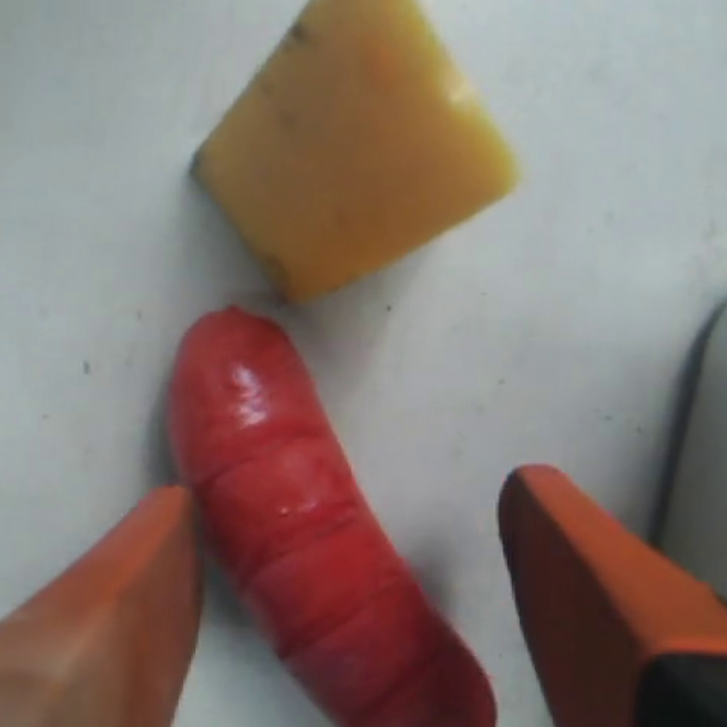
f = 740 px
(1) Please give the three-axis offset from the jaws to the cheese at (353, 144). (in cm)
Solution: 0.2 centimeters to the left, 6.2 centimeters up and 0.0 centimeters back
